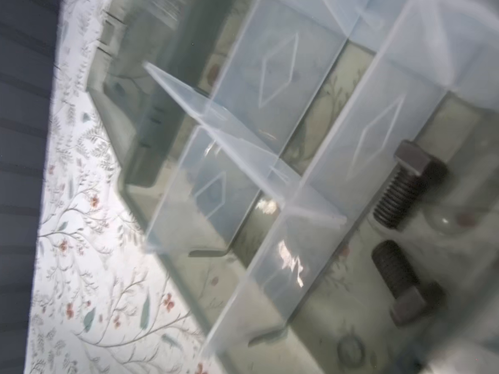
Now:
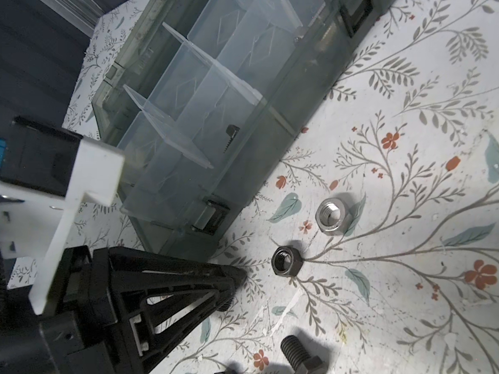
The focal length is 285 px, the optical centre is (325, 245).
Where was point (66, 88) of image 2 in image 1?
[50, 36]
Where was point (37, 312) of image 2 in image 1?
out of view
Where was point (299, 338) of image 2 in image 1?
out of view
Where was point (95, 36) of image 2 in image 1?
out of view
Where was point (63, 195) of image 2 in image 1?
out of view
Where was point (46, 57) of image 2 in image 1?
out of view
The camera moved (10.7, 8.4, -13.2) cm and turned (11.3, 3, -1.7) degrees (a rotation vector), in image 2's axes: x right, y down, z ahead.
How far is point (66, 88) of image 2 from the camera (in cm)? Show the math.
Match in image 1: (50, 36)
Lens distortion: small, but non-square pixels can throw off triangulation
Depth ≈ 58.8 cm
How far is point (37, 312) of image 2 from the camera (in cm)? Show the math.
Match in image 1: out of view, so can't triangulate
Depth ≈ 15.1 cm
